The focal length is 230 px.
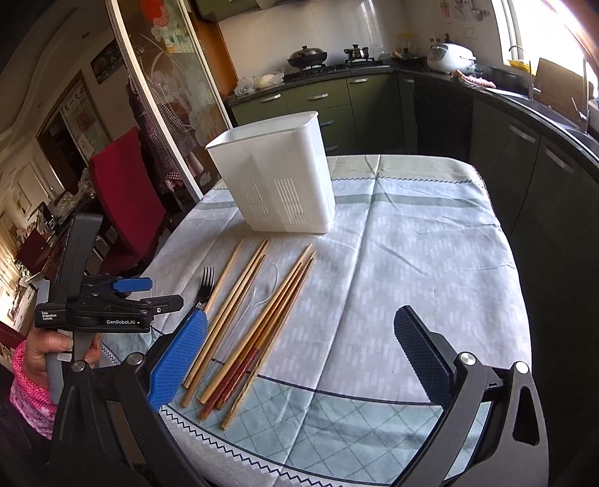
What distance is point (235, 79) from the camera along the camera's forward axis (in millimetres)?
1663

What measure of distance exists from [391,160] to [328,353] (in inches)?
15.00

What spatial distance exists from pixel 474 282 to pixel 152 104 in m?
1.08

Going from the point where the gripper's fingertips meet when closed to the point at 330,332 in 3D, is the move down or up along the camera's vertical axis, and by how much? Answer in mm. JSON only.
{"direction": "down", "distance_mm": 51}

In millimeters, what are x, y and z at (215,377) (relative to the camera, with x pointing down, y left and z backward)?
(144, 91, -216)

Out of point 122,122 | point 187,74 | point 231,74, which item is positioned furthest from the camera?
point 122,122

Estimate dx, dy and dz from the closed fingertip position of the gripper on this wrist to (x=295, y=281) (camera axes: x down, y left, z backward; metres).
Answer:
(0.005, 0.004, -0.148)

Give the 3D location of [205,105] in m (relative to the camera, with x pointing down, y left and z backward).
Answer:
(-0.868, 0.564, -1.138)

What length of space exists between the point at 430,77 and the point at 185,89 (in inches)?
51.86

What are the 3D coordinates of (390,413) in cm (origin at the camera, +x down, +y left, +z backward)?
(14.5, -8.1, -15.1)

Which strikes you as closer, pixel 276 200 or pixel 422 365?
pixel 422 365

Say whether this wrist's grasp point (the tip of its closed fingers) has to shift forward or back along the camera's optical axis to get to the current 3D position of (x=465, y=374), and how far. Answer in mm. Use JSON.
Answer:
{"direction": "back", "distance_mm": 74}

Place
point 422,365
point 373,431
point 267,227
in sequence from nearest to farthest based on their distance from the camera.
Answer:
1. point 422,365
2. point 373,431
3. point 267,227

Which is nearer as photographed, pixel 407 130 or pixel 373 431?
pixel 373 431

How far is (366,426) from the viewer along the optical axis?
0.15 meters

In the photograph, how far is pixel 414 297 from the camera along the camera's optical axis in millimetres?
221

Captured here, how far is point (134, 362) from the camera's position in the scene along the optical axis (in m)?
0.06

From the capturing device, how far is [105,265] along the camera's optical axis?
99.7 cm

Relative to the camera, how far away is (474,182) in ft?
1.01

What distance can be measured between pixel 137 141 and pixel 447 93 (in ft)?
5.24

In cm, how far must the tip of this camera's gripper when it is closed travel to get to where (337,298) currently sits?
12.8

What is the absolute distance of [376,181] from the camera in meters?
0.38

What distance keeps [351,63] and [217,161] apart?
184.4cm

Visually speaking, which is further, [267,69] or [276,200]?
[267,69]

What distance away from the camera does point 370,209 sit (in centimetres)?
33.0

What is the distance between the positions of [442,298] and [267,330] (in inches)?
7.69

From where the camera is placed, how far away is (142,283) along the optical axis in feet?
0.87
